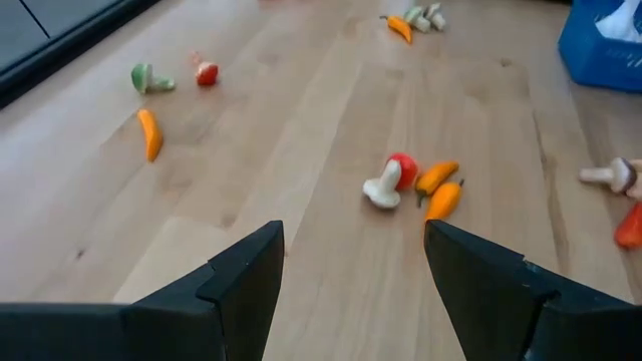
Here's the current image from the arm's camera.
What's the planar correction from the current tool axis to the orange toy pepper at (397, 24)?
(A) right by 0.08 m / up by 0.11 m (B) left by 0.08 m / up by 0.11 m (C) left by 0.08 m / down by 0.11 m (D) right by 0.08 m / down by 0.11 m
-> A
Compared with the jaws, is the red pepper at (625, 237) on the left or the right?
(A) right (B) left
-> A
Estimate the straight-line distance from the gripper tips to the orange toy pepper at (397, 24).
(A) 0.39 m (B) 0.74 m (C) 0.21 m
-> A
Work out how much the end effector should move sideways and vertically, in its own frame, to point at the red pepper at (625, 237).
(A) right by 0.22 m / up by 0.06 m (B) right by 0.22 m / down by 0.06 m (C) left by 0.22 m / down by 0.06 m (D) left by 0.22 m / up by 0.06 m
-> B
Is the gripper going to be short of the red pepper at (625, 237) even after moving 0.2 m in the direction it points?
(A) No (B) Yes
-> A
